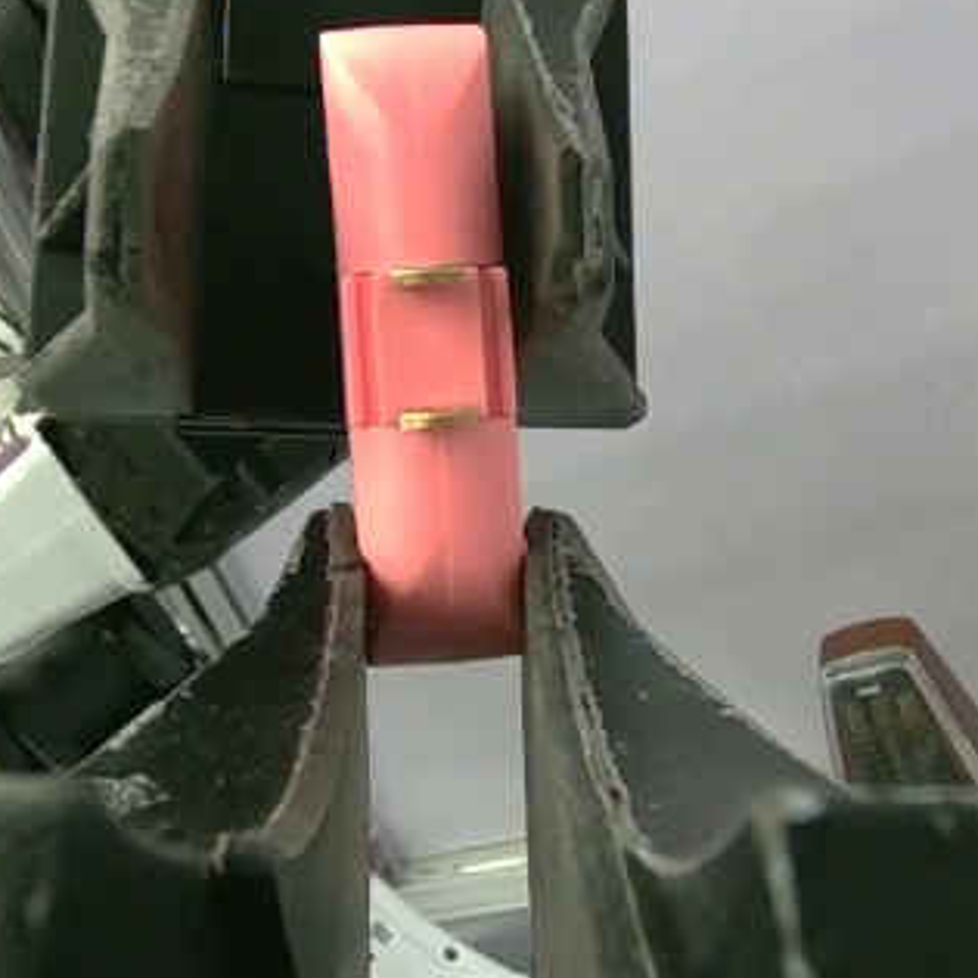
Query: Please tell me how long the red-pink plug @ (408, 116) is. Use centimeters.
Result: close to 6.0 cm
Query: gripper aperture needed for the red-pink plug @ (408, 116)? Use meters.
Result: Just about 0.016 m.
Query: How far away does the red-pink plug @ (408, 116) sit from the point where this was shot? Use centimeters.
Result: I'd say 12.6 cm.
